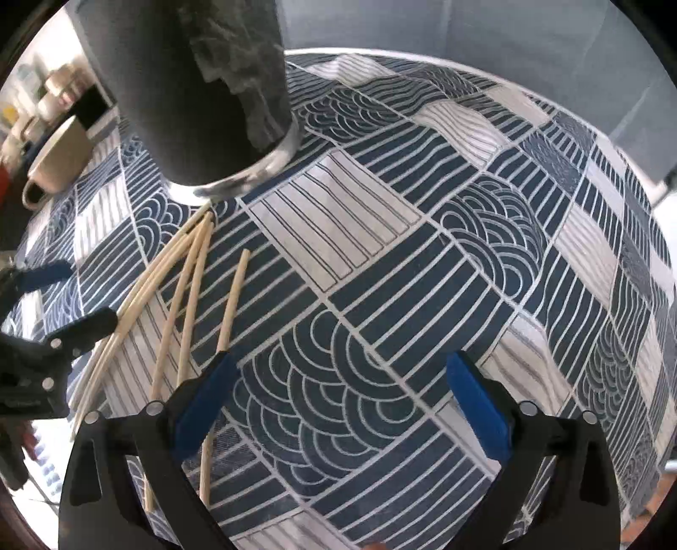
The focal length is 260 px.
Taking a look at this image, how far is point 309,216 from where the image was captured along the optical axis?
0.465ft

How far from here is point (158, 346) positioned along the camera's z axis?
116 millimetres

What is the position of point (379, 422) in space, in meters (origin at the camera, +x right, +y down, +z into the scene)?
(0.019, 0.063, 0.103)

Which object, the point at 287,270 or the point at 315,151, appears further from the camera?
the point at 315,151

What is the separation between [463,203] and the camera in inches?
5.69

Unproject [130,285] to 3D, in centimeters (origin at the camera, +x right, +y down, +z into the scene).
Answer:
(-13.5, 0.3, 13.0)

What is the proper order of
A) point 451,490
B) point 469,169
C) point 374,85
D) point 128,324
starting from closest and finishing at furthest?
1. point 451,490
2. point 128,324
3. point 469,169
4. point 374,85

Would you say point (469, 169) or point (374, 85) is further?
point (374, 85)

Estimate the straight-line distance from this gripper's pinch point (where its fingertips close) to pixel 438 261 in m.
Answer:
0.07

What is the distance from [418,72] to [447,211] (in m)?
0.21

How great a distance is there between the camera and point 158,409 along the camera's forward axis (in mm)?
62

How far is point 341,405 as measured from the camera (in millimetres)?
107

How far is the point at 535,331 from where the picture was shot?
114 millimetres

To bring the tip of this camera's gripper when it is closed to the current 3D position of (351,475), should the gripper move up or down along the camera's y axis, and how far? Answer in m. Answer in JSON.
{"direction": "down", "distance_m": 0.052}

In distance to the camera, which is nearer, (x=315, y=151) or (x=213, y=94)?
(x=213, y=94)

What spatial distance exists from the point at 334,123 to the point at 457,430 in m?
0.22

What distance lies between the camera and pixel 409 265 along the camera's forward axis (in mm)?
130

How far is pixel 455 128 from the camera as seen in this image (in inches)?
6.86

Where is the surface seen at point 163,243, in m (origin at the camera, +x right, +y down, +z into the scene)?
(-0.113, -0.024, 0.140)

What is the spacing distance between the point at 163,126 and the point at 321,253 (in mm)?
114

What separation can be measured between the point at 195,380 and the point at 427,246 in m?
0.13

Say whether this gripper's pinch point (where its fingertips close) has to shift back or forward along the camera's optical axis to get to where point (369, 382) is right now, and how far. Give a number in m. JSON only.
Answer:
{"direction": "back", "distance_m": 0.019}

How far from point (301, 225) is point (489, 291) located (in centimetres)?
10.9

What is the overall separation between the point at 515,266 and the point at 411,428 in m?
0.11

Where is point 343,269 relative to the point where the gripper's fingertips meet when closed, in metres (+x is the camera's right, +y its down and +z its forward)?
(0.002, -0.043, 0.001)

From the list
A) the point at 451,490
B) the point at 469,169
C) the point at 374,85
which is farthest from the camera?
the point at 374,85

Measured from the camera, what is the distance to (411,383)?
0.11m
